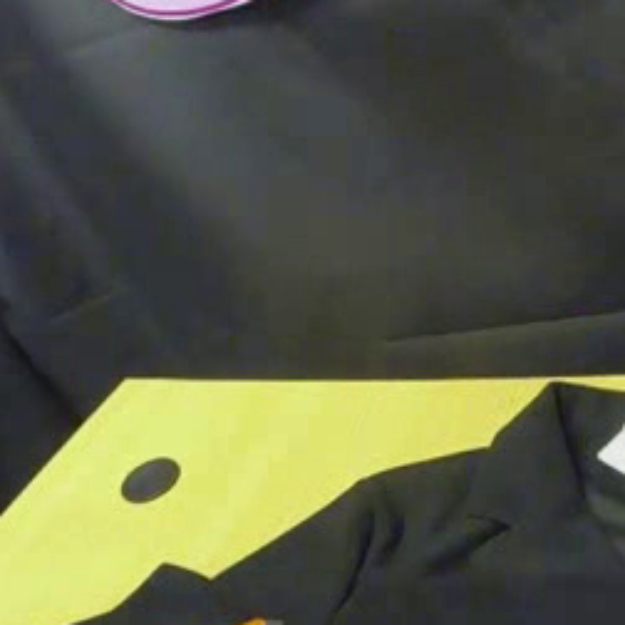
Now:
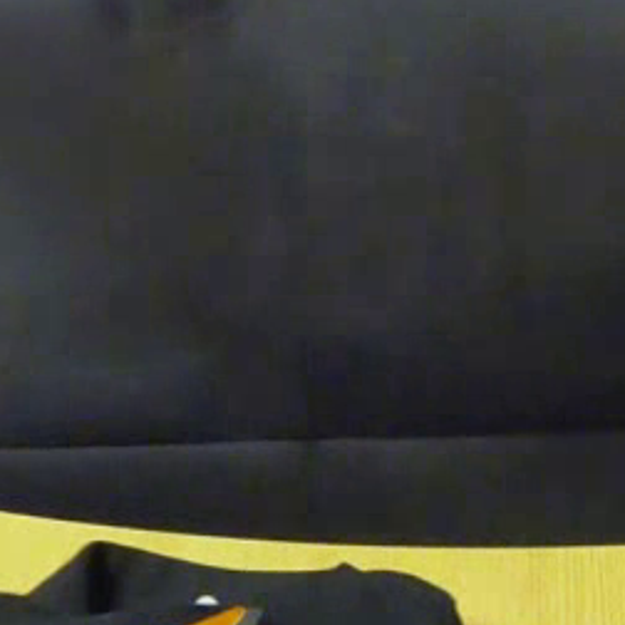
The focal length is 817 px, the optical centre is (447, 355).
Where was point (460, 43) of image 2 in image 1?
out of view
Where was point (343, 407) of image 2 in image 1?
out of view
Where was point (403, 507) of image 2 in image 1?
out of view
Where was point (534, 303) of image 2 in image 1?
out of view
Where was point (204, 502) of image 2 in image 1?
[590, 367]
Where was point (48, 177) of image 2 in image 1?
[462, 117]
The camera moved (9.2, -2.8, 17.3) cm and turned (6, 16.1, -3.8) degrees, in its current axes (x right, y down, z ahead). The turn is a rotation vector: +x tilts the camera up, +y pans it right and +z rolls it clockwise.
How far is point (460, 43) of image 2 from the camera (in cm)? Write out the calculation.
Same point in image 1: out of view, so can't triangulate
Estimated depth: about 39.9 cm
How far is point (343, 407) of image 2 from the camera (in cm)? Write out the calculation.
Same point in image 1: out of view, so can't triangulate
Estimated depth: about 51.8 cm
